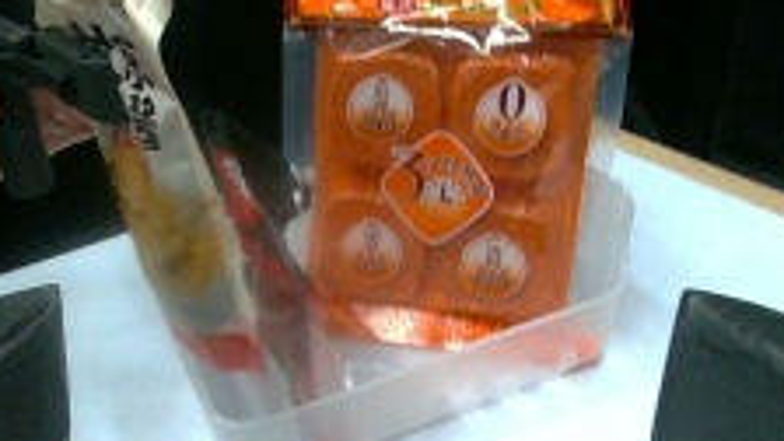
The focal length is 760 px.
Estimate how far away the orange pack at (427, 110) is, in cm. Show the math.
Physical size ≈ 15.4 cm
Endpoints: (314, 113), (611, 106)
Size in the image = √((611 - 314)² + (113 - 106)²) = 297 px
Depth = focal length × physical size / size in the image = 760 × 15.4 / 297 = 39.4 cm
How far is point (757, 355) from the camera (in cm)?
7.6
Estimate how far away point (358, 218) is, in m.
0.43
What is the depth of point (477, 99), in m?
0.39
